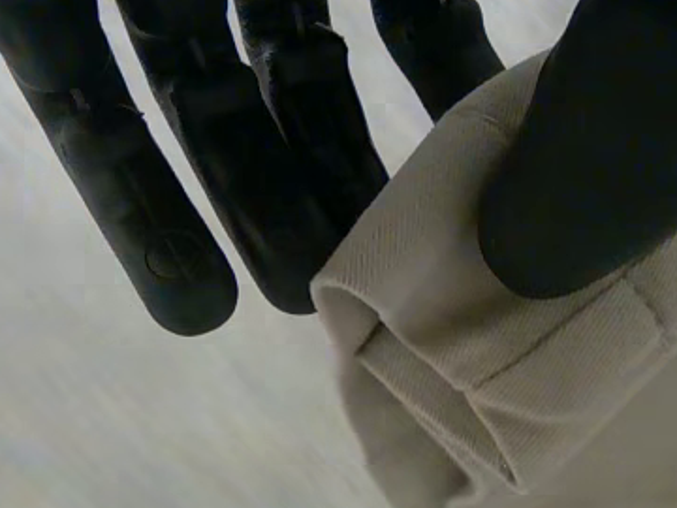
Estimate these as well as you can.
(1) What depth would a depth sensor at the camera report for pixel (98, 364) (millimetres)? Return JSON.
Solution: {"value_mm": 580}
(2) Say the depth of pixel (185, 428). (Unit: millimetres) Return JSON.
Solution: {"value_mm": 560}
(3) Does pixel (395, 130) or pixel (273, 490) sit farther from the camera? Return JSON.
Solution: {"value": "pixel (395, 130)"}
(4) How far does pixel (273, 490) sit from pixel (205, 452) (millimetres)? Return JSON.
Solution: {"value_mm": 59}
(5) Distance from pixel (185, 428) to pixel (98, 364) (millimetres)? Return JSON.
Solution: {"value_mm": 86}
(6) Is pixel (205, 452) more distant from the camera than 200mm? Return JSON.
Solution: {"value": true}
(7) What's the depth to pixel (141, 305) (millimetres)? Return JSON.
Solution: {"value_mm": 595}
